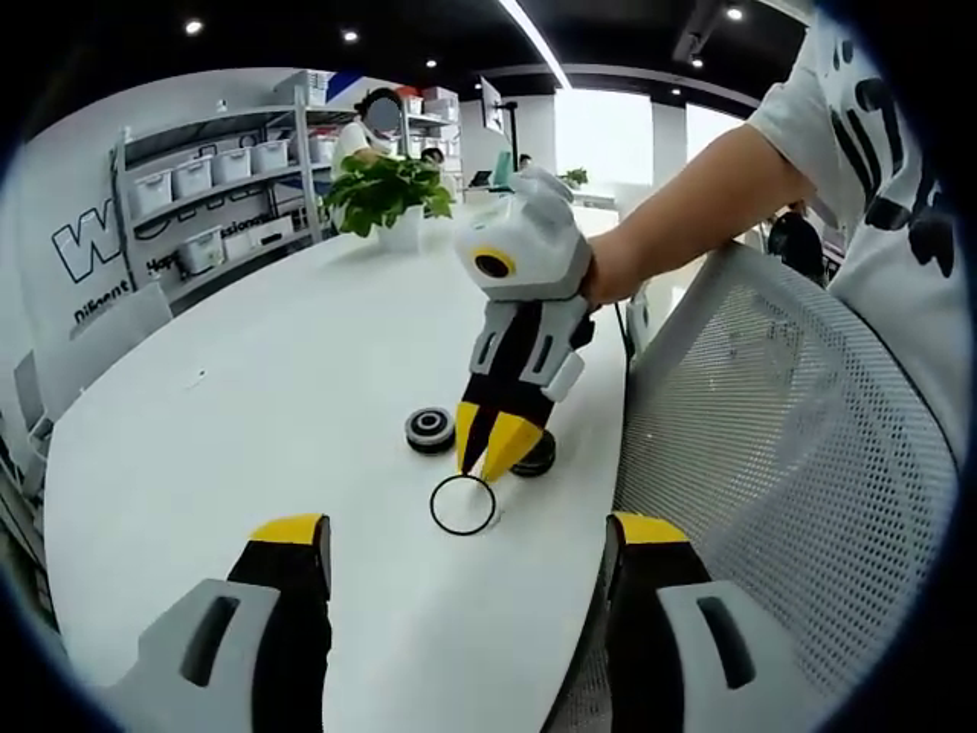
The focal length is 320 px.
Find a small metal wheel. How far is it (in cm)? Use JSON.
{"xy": [429, 428], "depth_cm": 25.8}
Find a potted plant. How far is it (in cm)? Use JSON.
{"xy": [388, 194], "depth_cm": 72.8}
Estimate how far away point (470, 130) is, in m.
4.562
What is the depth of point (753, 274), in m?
0.197
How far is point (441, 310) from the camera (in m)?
0.494
